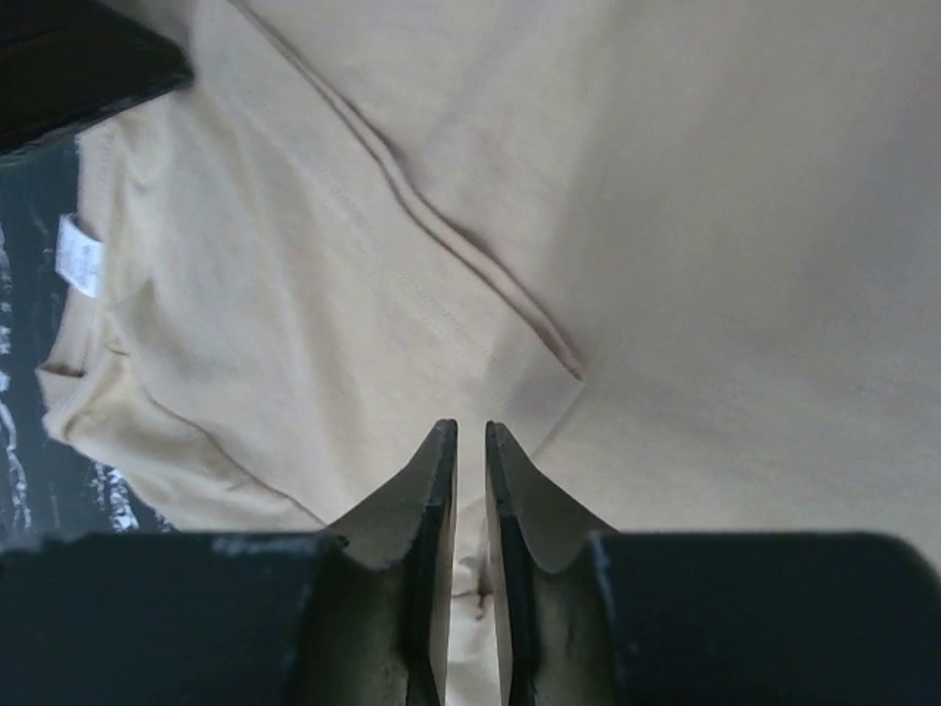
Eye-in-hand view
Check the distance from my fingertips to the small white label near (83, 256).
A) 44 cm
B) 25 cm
B) 25 cm

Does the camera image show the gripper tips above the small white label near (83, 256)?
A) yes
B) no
B) no

